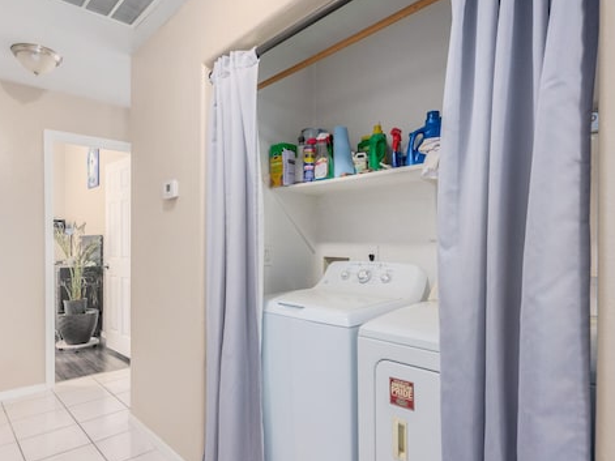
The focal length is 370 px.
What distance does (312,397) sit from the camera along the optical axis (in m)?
1.45

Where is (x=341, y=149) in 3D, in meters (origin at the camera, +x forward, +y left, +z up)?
(1.96, -0.17, 0.42)

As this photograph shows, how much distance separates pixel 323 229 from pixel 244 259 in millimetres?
807

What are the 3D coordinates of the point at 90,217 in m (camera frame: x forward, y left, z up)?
(4.64, 2.82, 0.17)

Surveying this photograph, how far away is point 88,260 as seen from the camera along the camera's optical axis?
426cm

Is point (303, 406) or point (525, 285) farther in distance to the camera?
point (303, 406)

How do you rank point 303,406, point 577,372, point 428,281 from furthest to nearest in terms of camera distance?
1. point 428,281
2. point 303,406
3. point 577,372

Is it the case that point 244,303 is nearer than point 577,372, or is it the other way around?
point 577,372

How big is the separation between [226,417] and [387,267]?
1.03 metres

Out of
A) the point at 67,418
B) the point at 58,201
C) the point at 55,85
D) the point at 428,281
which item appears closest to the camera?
the point at 428,281

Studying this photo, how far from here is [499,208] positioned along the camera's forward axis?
920mm

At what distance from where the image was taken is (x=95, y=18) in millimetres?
2109

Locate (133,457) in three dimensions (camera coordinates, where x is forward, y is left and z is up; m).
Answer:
(2.05, 1.01, -1.33)

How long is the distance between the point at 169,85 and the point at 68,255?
10.5 feet

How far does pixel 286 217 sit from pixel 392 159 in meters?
0.68

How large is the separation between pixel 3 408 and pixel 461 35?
3711 millimetres

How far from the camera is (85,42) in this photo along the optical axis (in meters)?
2.34

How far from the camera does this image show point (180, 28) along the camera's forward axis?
2018 mm

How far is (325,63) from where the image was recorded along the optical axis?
7.83 feet

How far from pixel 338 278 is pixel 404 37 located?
4.31ft

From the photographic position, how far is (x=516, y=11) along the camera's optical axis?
954 mm

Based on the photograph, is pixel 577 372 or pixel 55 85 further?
pixel 55 85

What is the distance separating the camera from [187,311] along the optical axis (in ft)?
6.26
